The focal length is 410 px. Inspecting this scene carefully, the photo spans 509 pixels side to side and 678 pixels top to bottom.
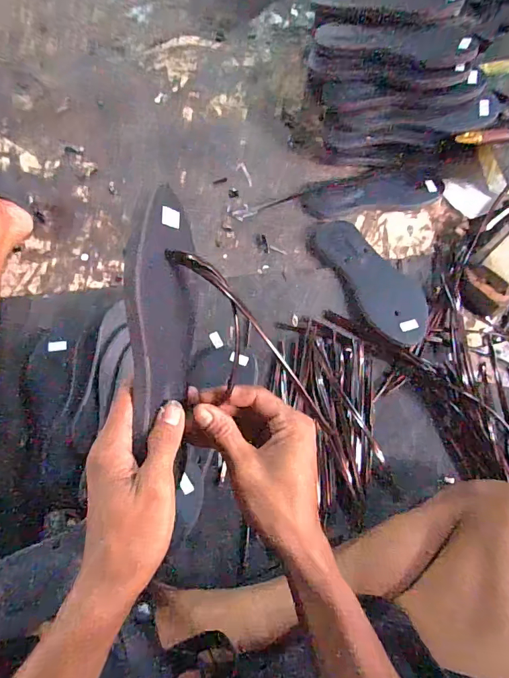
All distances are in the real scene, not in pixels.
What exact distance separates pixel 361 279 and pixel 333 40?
0.429 meters

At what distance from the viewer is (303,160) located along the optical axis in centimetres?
72.3

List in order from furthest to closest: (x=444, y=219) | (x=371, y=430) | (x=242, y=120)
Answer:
(x=242, y=120), (x=444, y=219), (x=371, y=430)

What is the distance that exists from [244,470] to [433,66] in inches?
27.39

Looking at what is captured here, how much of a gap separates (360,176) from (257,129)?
0.681ft

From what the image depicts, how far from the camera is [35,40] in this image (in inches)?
31.95

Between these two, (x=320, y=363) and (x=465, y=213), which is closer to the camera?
(x=320, y=363)

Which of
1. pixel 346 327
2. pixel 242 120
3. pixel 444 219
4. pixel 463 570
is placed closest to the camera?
pixel 463 570

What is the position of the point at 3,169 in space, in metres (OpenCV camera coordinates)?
(-0.431, -0.291, 0.699)

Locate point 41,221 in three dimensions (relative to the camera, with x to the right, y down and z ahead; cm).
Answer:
(-35.2, -19.4, 67.2)

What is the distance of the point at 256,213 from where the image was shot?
0.684 metres

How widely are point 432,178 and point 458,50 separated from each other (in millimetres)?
181

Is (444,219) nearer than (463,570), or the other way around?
(463,570)

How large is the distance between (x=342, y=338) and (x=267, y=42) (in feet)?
2.144

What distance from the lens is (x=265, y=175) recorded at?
0.710 meters

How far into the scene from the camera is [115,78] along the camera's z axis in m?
0.776

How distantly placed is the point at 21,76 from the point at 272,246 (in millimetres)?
608

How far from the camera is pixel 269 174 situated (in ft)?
2.333

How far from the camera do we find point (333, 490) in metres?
0.524

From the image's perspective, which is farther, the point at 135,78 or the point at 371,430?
the point at 135,78

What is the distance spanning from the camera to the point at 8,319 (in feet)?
1.881

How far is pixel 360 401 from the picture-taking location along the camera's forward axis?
0.547m

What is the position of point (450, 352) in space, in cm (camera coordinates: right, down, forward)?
(27.9, 1.9, 58.0)
